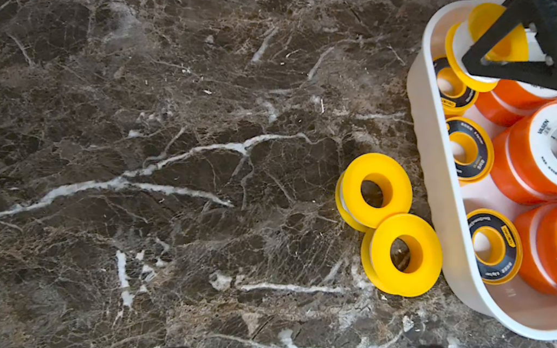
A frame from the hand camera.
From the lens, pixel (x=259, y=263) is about 11.6 inches away.
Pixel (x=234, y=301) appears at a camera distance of 11.3 inches.
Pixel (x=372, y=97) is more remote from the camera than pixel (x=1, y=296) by 2.2 inches.
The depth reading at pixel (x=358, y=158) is 11.5 inches.
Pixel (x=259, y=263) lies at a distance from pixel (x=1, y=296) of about 7.2 inches.
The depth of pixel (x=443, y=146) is 10.1 inches.
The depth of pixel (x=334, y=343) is 11.2 inches.
